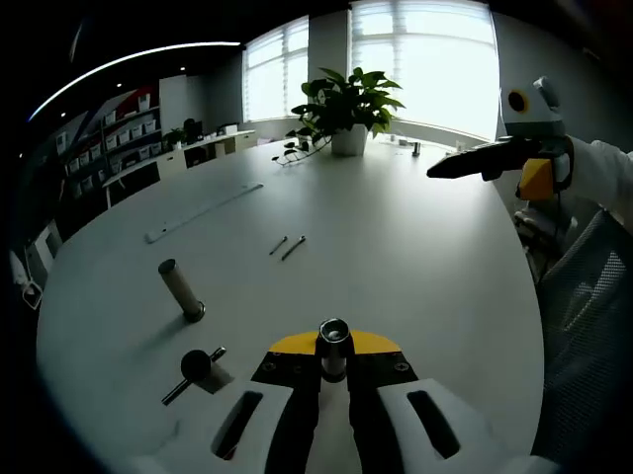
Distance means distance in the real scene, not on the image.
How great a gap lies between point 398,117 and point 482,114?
983 mm

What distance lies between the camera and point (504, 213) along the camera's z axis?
14.86 inches

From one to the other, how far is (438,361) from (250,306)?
17.9cm

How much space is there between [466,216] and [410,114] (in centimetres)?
217.3

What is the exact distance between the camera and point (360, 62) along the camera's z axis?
184.6cm

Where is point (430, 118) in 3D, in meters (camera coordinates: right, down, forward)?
(1.094, -1.340, 1.797)

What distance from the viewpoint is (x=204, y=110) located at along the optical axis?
388.3 centimetres

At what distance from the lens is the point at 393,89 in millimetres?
1851

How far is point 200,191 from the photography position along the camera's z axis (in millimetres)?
475

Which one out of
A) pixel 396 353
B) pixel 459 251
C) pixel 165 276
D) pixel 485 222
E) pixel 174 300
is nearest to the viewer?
pixel 396 353

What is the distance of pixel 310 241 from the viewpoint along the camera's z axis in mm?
280

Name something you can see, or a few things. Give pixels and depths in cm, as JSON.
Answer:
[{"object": "steel pin", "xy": [334, 334], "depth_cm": 10.0}, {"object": "bare upright pin", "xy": [181, 288], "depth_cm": 14.7}]

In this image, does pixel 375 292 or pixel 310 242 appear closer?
pixel 375 292

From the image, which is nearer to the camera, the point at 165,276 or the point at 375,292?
the point at 165,276

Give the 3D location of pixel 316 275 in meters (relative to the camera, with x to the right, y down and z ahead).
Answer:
(-0.014, 0.037, 0.227)

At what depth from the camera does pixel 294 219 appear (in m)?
0.331

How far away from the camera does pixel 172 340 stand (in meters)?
0.143

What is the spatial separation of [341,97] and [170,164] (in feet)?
8.321
